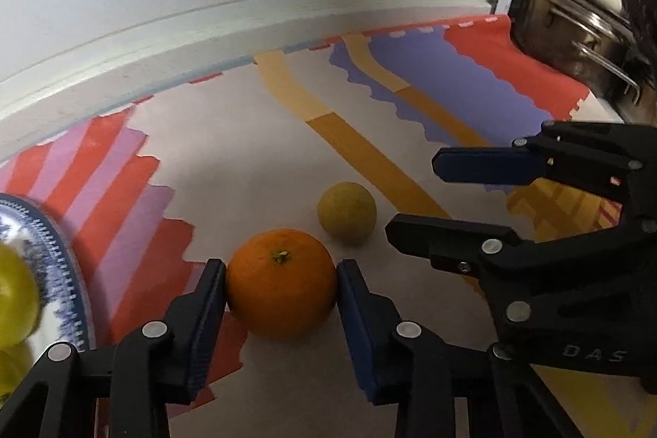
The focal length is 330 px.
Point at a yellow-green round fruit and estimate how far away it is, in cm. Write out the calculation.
Position in the image: (347, 212)
Opposite edges: (325, 190), (371, 235)
Apparent span = √((371 - 325)² + (235 - 190)²) = 64 px
Real span ≈ 3.0 cm
Depth = focal length · real span / apparent span = 330 · 3.0 / 64 = 15.5 cm
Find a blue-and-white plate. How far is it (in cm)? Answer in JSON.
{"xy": [67, 265], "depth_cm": 12.4}
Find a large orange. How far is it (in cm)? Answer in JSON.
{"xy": [281, 282], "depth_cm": 10.2}
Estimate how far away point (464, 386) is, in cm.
6.0
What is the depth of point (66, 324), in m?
0.11
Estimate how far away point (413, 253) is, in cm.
12.4
